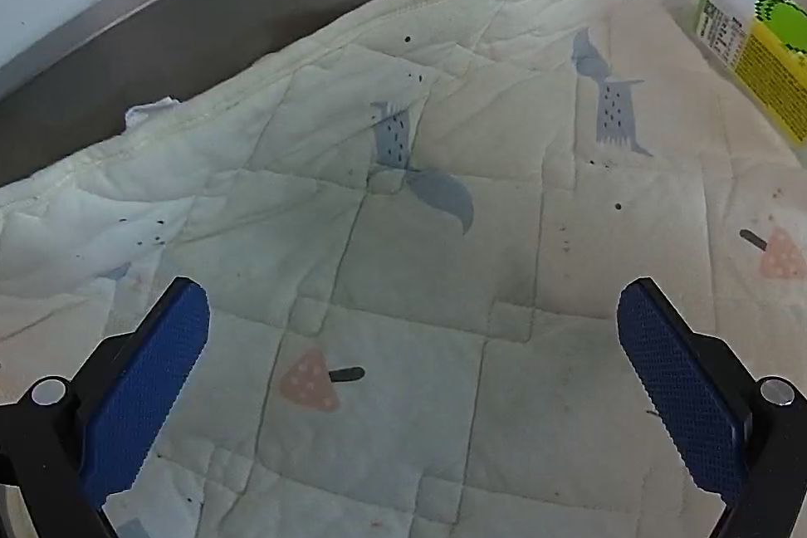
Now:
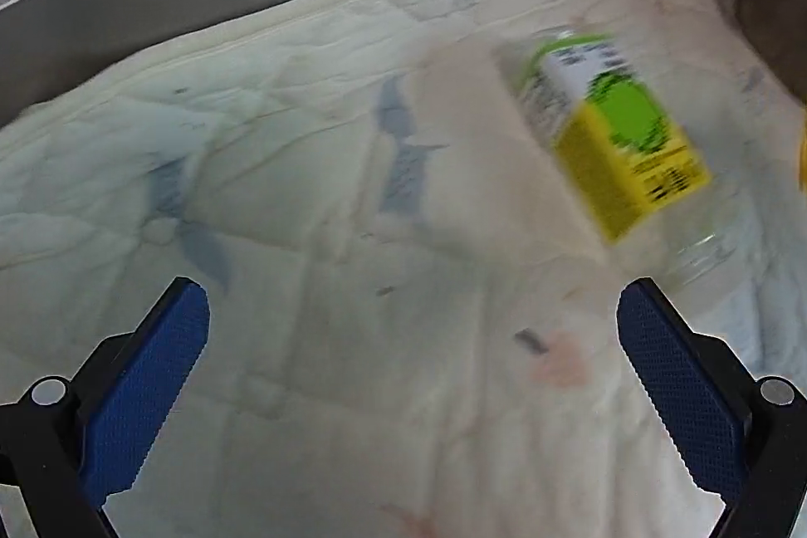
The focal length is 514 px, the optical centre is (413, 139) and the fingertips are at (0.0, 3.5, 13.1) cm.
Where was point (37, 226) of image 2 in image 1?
[260, 184]
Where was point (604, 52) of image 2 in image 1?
out of view
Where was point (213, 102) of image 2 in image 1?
[431, 55]
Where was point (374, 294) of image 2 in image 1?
[606, 212]
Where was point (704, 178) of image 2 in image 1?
out of view
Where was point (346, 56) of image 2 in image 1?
[539, 12]
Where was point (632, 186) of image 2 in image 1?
out of view
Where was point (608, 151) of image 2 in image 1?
[784, 57]
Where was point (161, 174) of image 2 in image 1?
[385, 127]
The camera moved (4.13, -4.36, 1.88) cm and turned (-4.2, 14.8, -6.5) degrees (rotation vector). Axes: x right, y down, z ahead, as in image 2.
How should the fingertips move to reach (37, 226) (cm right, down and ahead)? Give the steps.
Same point in image 1: (260, 184)
Lens distortion: too large to triangulate
Depth ≈ 17.8 cm
Right of the camera ≈ -16.4 cm
Down from the camera ≈ 3.8 cm
From the fingertips = (right, down, depth) - fingertips = (-16.4, 3.8, 17.8) - (0.0, 3.5, 13.1) = (-16.4, 0.3, 4.7) cm
Between the fingers? no
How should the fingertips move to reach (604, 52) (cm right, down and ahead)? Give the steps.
Same point in image 1: out of view, so can't triangulate
Depth ≈ 25.3 cm
Right of the camera ≈ 10.0 cm
Down from the camera ≈ -4.6 cm
From the fingertips = (right, down, depth) - fingertips = (10.0, -4.6, 25.3) - (0.0, 3.5, 13.1) = (10.0, -8.1, 12.2) cm
Between the fingers? no
